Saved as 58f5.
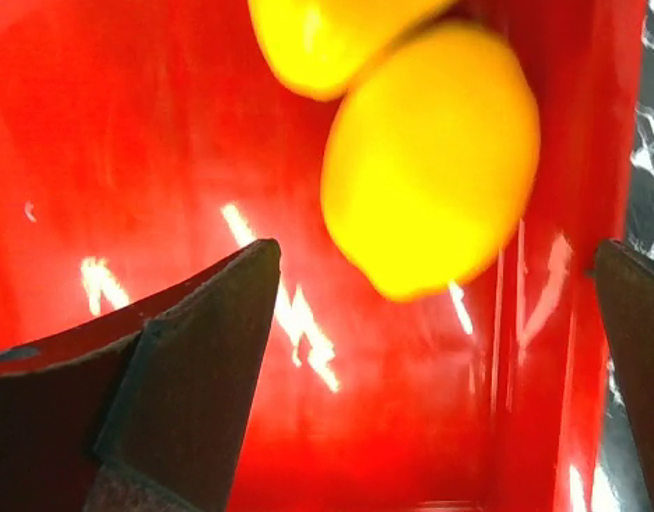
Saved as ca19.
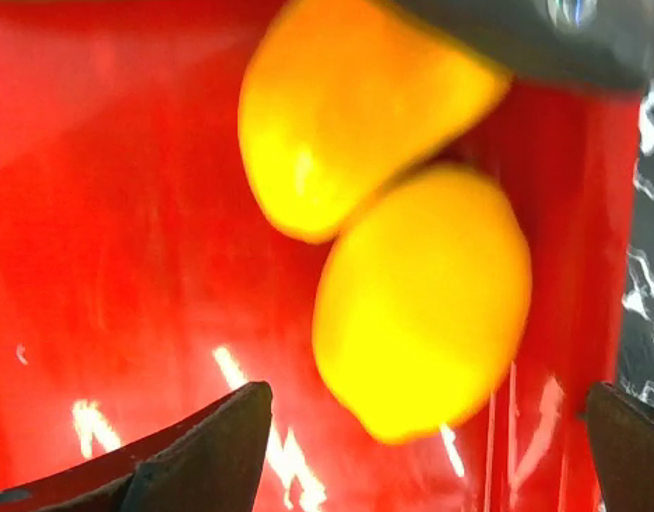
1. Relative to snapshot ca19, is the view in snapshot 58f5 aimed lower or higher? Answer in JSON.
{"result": "lower"}
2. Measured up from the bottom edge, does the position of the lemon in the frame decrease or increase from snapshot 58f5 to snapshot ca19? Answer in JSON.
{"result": "decrease"}
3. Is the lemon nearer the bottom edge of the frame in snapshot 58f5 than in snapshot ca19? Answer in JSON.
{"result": "no"}
